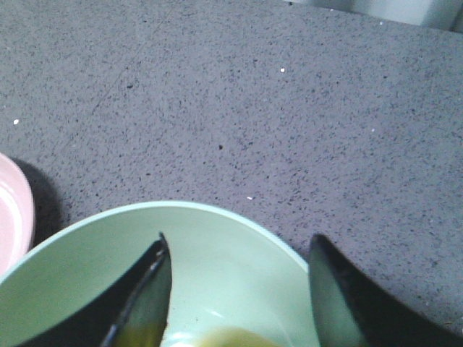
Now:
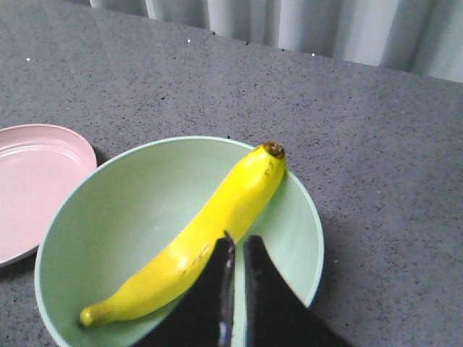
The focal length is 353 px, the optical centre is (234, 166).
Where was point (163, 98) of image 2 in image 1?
[130, 86]
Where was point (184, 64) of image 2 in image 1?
[158, 31]
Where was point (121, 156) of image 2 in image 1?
[42, 247]
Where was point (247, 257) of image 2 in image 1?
on the gripper
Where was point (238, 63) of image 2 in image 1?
[230, 26]
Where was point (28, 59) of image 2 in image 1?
out of view
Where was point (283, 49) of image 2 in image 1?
[290, 3]
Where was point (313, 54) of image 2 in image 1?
[332, 9]
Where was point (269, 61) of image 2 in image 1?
[272, 21]
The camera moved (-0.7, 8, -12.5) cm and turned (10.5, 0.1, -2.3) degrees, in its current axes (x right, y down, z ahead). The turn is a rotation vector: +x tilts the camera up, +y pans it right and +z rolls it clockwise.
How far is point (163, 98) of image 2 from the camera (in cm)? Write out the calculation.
Match in image 1: (130, 86)
Lens distortion: small
Without the rotation = (130, 86) rotated by (-10.5, -0.1, 2.3) degrees = (134, 148)
Disparity in y = 148 − 98 = 50 px
Pixels from centre = 148 − 166 = -18 px
Depth = (focal length × move down − pixels from centre × move ahead) ÷ disparity = (353 × 8 − (-18) × (-12.5)) ÷ 50 = (2824 − 225) ÷ 50 = 2599 ÷ 50 = 52.0 cm
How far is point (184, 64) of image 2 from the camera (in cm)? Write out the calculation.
Match in image 1: (158, 31)
Lens distortion: small
Without the rotation = (158, 31) rotated by (-10.5, -0.1, 2.3) degrees = (165, 98)
Disparity in y = 98 − 64 = 34 px
Pixels from centre = 98 − 166 = -68 px
Depth = (focal length × move down − pixels from centre × move ahead) ÷ disparity = (353 × 8 − (-68) × (-12.5)) ÷ 34 = (2824 − 850) ÷ 34 = 1974 ÷ 34 = 58.1 cm
